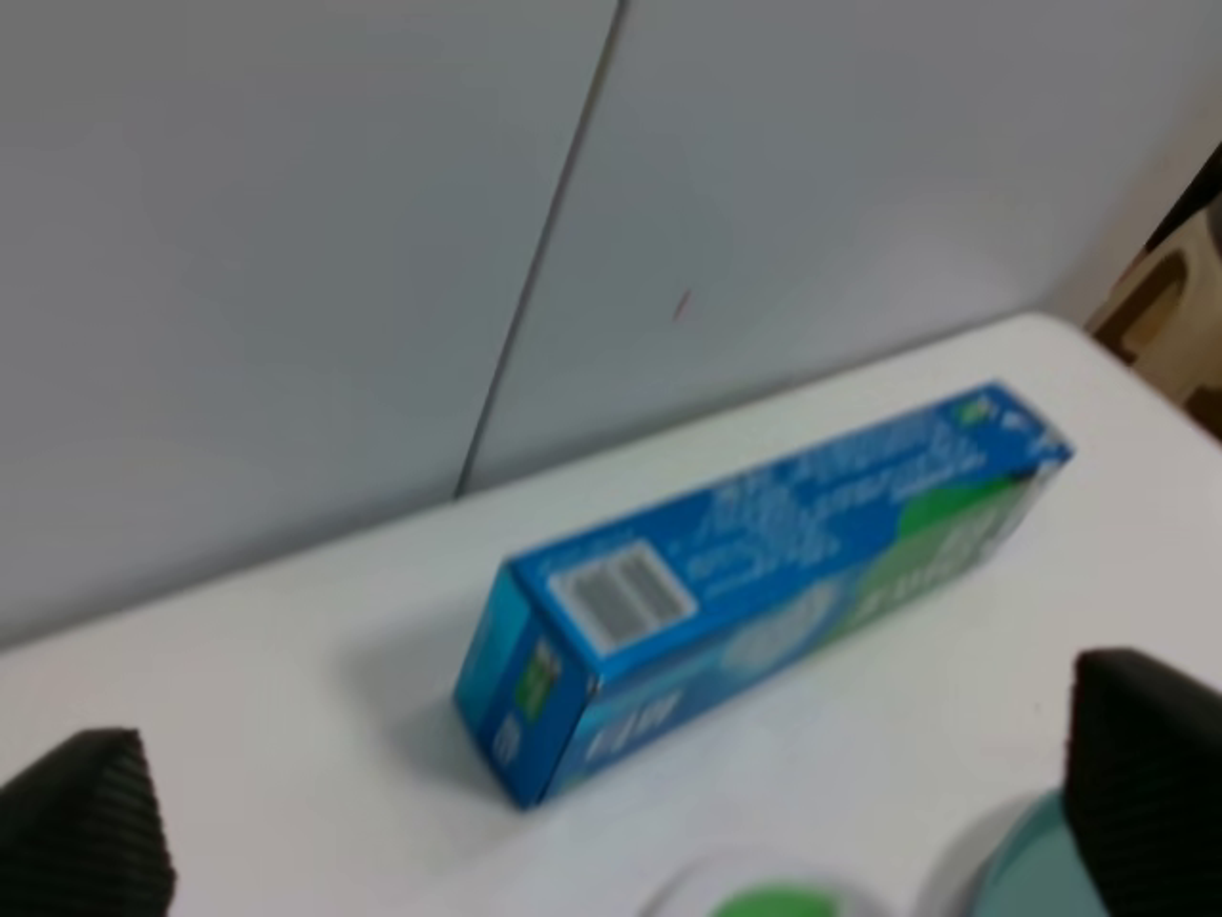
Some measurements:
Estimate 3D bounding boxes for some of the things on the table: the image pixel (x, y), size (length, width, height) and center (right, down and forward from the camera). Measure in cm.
blue toothpaste box: [590, 646]; [21.7, 4.4, 5.7]; [5.5, 3.4, 34.9] cm

